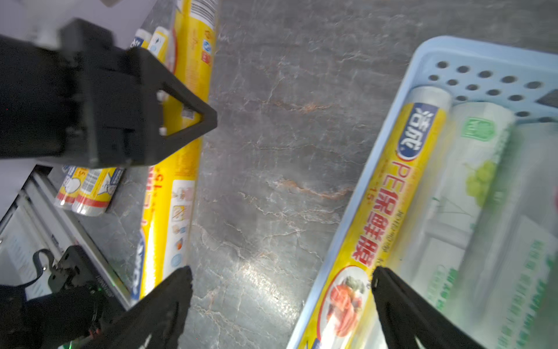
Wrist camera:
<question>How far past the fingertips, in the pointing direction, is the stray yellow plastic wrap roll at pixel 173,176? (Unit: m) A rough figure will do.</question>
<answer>The approach-axis offset between the TCP and the stray yellow plastic wrap roll at pixel 173,176 is 0.07 meters.</answer>
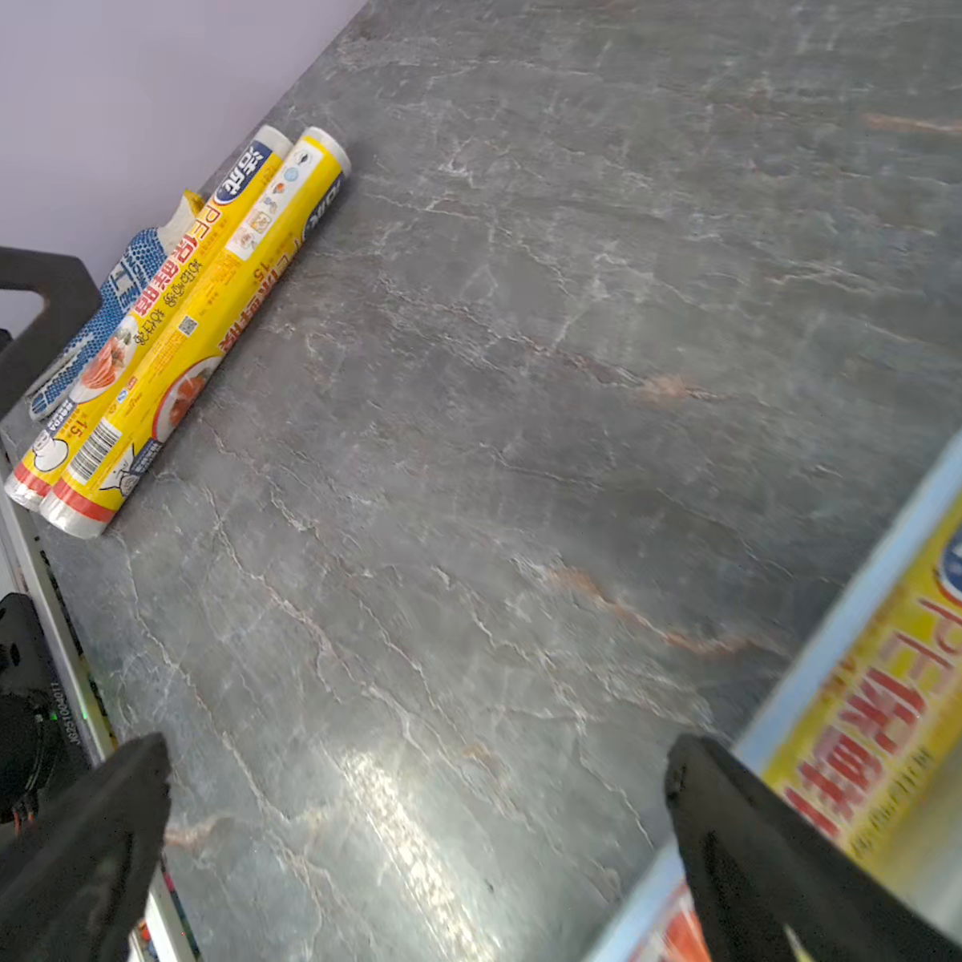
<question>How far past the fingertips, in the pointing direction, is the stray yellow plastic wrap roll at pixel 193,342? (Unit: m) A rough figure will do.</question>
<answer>The approach-axis offset between the TCP and the stray yellow plastic wrap roll at pixel 193,342 is 0.28 meters.</answer>
